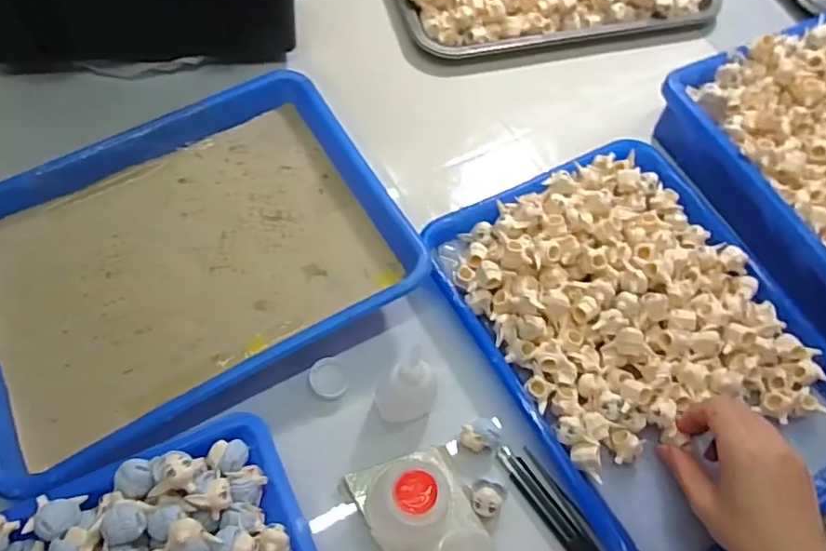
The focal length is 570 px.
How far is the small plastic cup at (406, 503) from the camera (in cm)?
36.7
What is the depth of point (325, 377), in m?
0.426
